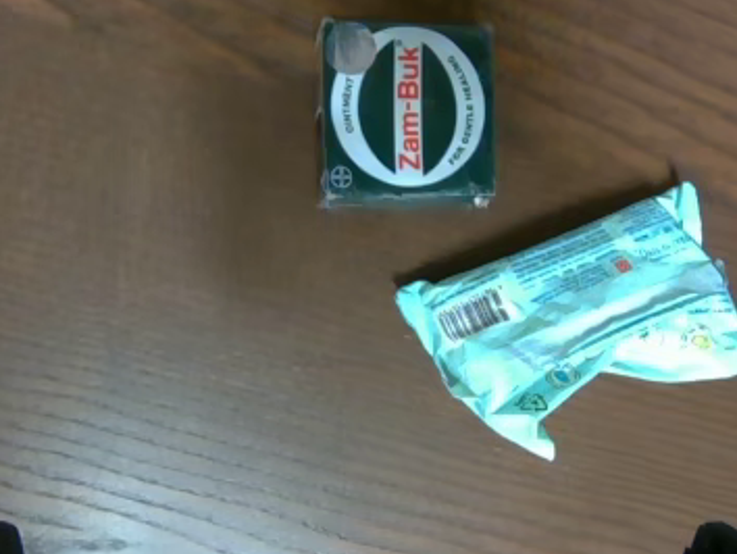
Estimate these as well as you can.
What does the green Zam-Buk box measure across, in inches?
2.4 in
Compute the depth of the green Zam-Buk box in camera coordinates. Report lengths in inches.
9.4 in
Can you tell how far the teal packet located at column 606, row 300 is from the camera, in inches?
9.5 in
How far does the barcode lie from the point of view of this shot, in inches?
9.6 in
